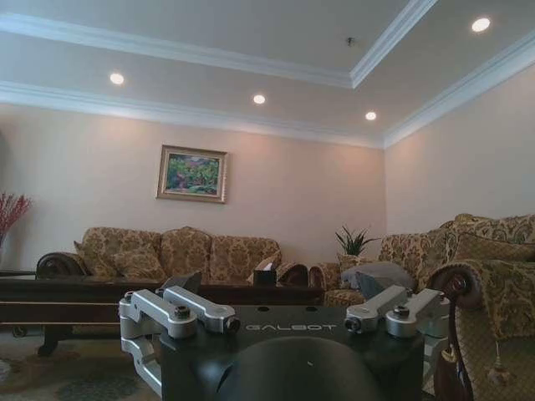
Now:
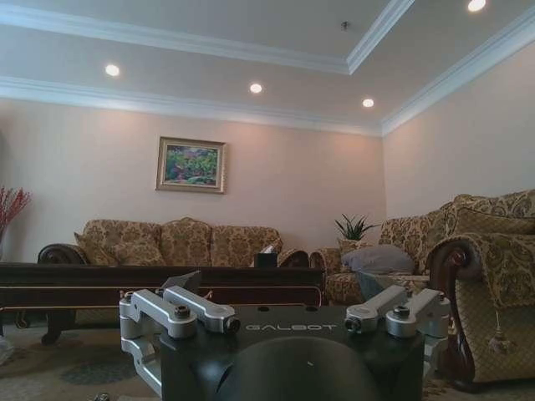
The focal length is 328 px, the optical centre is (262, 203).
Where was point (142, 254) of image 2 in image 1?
[141, 263]
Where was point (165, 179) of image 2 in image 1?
[167, 187]
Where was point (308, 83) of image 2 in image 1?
[312, 96]
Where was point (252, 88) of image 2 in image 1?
[255, 99]
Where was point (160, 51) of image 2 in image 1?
[165, 61]
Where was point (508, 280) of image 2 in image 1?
[508, 310]
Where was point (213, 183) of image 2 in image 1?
[214, 192]
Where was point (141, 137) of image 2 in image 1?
[144, 145]
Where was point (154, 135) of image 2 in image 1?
[156, 143]
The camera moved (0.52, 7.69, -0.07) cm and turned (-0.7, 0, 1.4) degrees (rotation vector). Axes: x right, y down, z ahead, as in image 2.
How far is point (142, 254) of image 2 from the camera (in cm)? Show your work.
Same point in image 1: (141, 263)
Lens distortion: small
Without the rotation = (141, 263) rotated by (0.7, 0, -1.4) degrees = (143, 262)
Parallax in y = 262 − 254 = 8 px, too small to triangulate
Depth by eye ≈ 309.7 cm
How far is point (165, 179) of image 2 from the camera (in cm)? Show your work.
Same point in image 1: (167, 187)
Lens distortion: small
Without the rotation = (167, 187) rotated by (0.7, 0, -1.4) degrees = (167, 185)
Parallax in y = 185 − 179 = 6 px, too small to triangulate
Depth by eye ≈ 381.2 cm
